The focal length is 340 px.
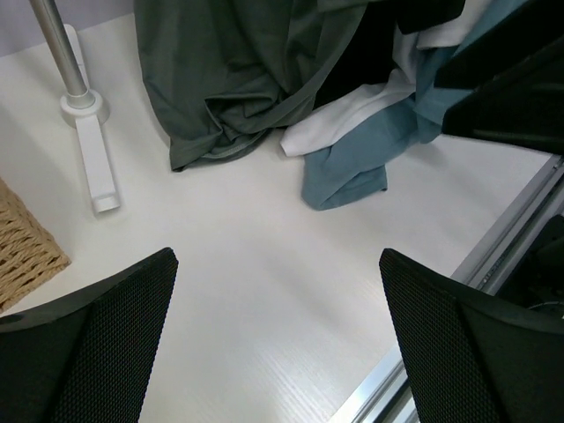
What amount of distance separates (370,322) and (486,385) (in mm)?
333

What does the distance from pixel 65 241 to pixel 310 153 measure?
331 mm

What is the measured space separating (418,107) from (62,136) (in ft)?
1.60

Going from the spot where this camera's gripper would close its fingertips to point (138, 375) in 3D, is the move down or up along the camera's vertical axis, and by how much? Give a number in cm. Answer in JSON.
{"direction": "down", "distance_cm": 3.4}

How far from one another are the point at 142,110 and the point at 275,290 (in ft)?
1.11

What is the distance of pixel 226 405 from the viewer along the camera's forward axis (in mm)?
335

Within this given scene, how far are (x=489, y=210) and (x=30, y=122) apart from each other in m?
0.67

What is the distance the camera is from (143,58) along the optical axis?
472mm

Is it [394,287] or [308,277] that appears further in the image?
[308,277]

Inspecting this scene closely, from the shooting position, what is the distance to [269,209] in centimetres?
45.3

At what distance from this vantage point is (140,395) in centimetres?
11.4

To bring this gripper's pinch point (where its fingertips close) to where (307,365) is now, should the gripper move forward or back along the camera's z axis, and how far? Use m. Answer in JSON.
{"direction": "forward", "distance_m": 0.213}

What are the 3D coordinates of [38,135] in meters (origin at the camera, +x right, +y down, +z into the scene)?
(-0.338, -0.110, 0.469)

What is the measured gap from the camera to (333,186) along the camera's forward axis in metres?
0.46

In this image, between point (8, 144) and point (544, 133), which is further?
point (8, 144)

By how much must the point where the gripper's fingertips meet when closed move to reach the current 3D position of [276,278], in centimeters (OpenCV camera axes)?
(-0.6, 5.7, 25.7)

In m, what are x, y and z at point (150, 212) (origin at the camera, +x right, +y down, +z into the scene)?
(-0.167, -0.002, 0.430)

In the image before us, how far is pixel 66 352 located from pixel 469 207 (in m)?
0.53

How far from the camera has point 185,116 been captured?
1.582 feet

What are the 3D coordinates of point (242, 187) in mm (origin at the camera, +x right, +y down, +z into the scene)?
(-55, -37, 464)

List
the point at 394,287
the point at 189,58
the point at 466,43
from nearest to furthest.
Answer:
the point at 394,287 < the point at 466,43 < the point at 189,58

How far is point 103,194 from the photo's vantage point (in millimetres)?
413

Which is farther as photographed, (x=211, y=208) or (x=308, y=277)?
(x=211, y=208)

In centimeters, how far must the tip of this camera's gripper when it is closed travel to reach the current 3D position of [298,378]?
25.5

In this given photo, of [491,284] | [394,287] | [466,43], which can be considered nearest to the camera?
[394,287]

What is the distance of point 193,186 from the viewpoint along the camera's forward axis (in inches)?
17.97

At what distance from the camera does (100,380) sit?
0.09 meters
